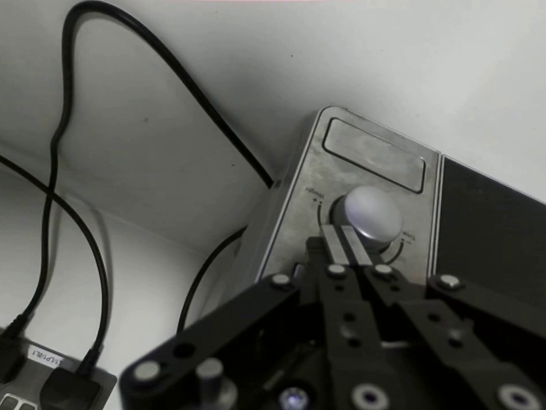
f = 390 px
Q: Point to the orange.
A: I can't answer that: there isn't an orange in the photo.
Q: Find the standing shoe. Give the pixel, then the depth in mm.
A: I can't spot any standing shoe.
Q: What's the camera depth reading for point (136, 244)?
A: ~465mm
